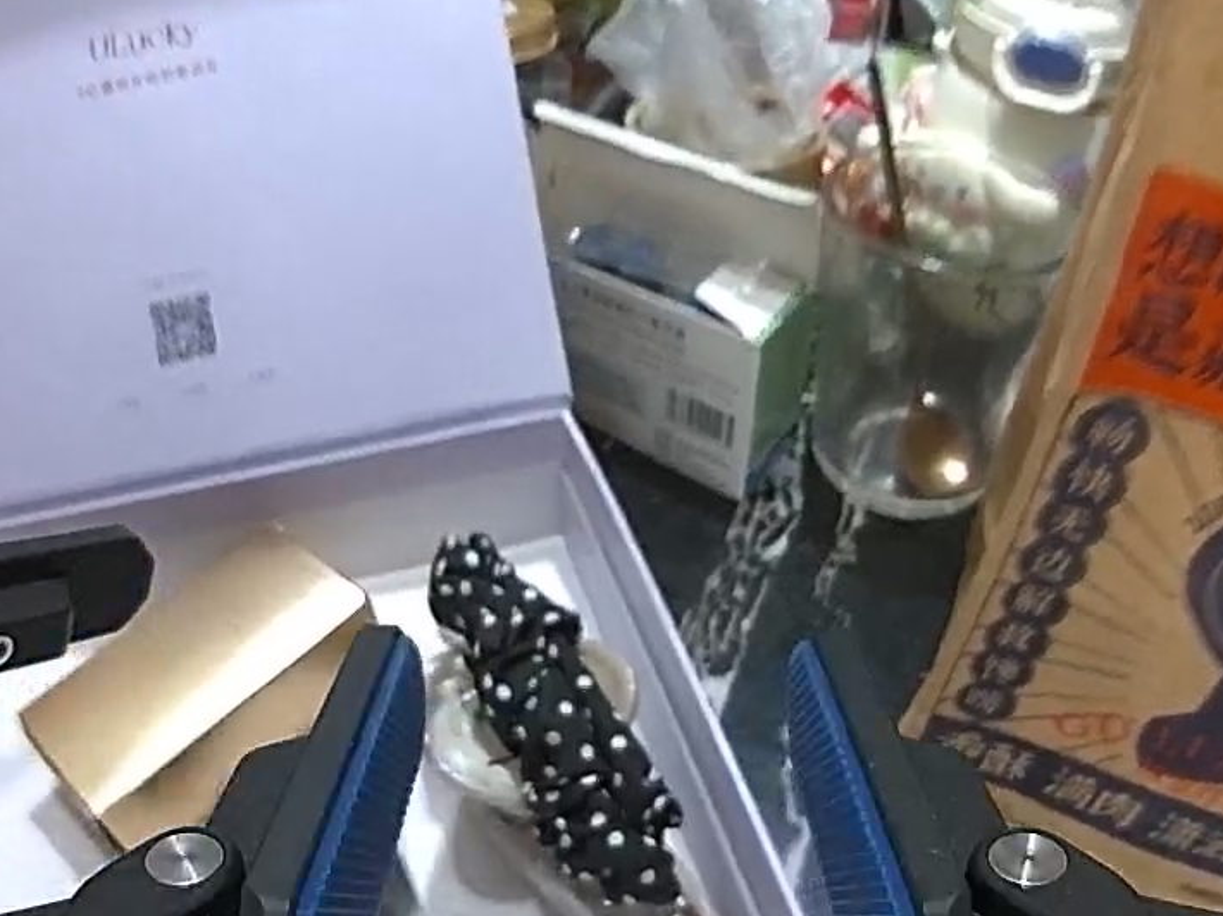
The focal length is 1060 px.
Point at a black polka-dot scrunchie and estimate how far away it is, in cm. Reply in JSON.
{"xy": [603, 818], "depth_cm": 20.8}
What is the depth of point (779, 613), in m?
0.334
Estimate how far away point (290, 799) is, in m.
0.087
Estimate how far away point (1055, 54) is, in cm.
34.4
